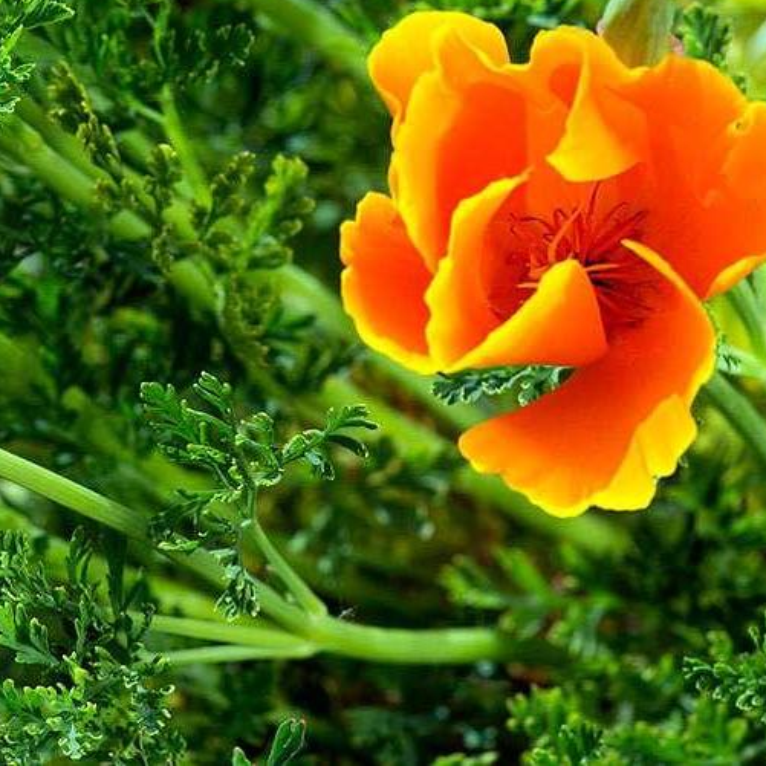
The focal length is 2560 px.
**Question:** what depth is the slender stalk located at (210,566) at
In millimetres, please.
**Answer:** About 307 millimetres.

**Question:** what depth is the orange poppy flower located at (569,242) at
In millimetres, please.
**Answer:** About 285 millimetres.

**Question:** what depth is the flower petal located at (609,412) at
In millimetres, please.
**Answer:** About 276 millimetres.

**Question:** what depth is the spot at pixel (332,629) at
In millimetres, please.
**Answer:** About 323 millimetres.

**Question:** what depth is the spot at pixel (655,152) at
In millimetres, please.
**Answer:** About 279 millimetres.

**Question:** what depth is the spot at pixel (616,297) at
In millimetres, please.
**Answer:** About 286 millimetres.

